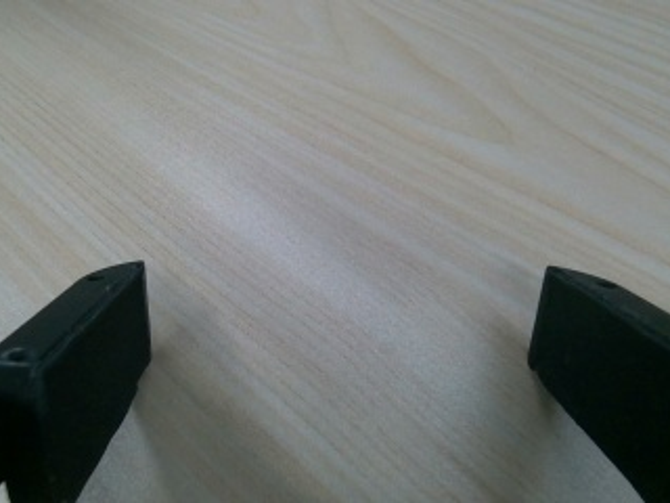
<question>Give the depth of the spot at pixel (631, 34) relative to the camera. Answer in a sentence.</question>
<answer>The scene depth at the spot at pixel (631, 34) is 0.163 meters.</answer>
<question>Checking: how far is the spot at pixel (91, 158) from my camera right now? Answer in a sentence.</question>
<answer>Relative to the camera, the spot at pixel (91, 158) sits at a depth of 0.123 meters.</answer>
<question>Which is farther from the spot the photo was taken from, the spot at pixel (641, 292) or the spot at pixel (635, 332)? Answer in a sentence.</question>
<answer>Of the two, the spot at pixel (641, 292) and the spot at pixel (635, 332), the farther is the spot at pixel (641, 292).</answer>
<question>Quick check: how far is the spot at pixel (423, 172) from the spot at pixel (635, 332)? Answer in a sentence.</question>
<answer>In the real scene, the spot at pixel (423, 172) and the spot at pixel (635, 332) are separated by 0.072 meters, point to point.</answer>
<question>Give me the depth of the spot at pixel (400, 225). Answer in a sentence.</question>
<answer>Measured from the camera, the spot at pixel (400, 225) is 0.121 meters away.</answer>
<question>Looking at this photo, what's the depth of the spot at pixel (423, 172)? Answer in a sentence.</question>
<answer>From the viewpoint of this photo, the spot at pixel (423, 172) is 0.129 meters away.</answer>
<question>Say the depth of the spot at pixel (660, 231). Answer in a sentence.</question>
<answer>From the lens, the spot at pixel (660, 231) is about 0.126 meters away.</answer>
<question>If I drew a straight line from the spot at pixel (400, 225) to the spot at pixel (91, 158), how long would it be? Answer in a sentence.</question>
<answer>The Euclidean distance from the spot at pixel (400, 225) to the spot at pixel (91, 158) measures 0.089 meters.</answer>
